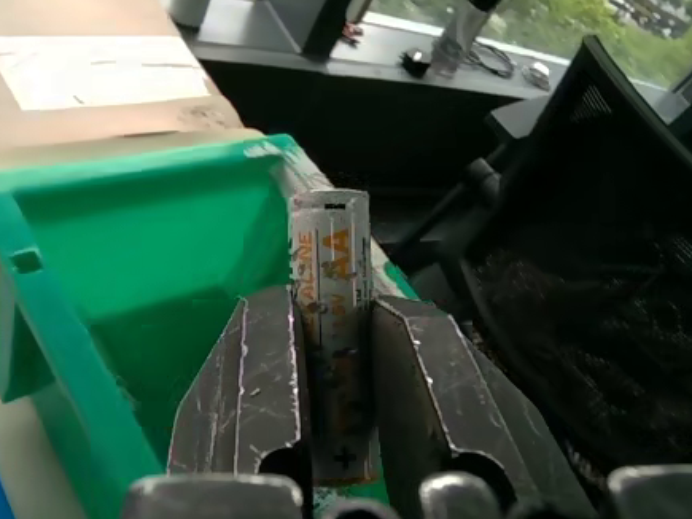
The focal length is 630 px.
The photo places point 608,374 at a depth of 92.4 centimetres.
Point 355,314 lies at roughly 9.8 centimetres from the camera.
Comparing how far point 172,129 and point 385,425 are from the camera, the farther is point 172,129.
Looking through the camera, point 218,371 is about 7.3 centimetres away.
